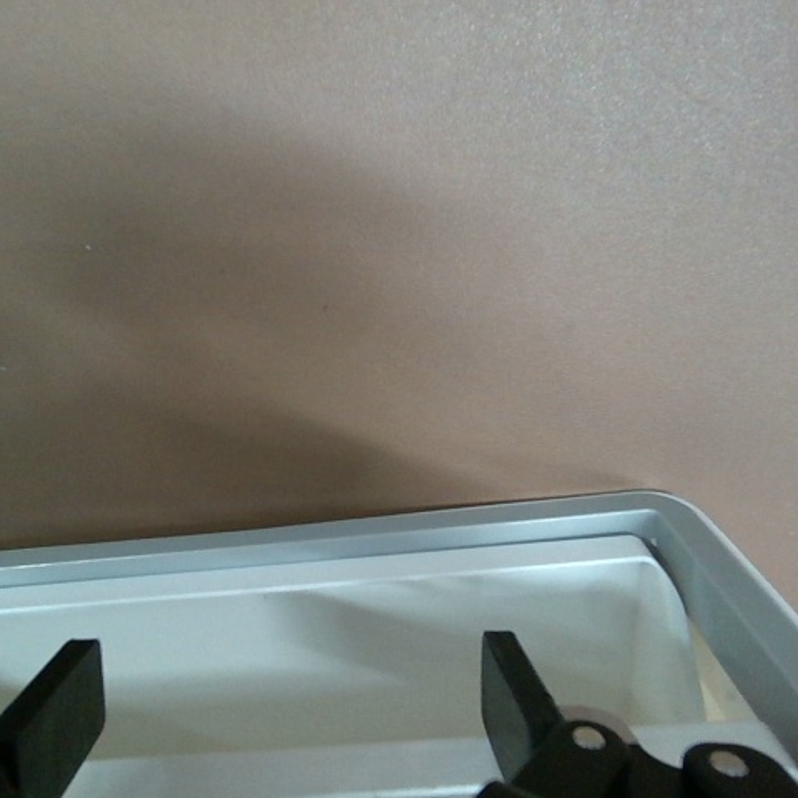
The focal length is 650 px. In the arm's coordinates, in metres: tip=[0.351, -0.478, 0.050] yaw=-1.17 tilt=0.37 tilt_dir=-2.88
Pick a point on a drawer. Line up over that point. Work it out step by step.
Drawer: at (300, 542)
Where the gripper would land: (306, 580)
Error right in the image ≈ -0.003 m
Error up in the image ≈ 0.007 m
Image right, in the arm's axes = (cos(yaw), sin(yaw)) = (cos(-1.17), sin(-1.17)) = (0.390, -0.921)
Image up, in the arm's axes = (-sin(yaw), cos(yaw)) = (0.921, 0.390)
Move = error right * image right + error up * image up = -0.003 * (0.390, -0.921) + 0.007 * (0.921, 0.390) = (0.005, 0.005) m
Goal = tip + move = (0.351, -0.478) + (0.005, 0.005) = (0.356, -0.473) m
Distance to move = sqrt(0.005^2 + 0.005^2) = 0.007 m
Lined up to begin with (within 0.02 m)? 0.007 < 0.02, so yes
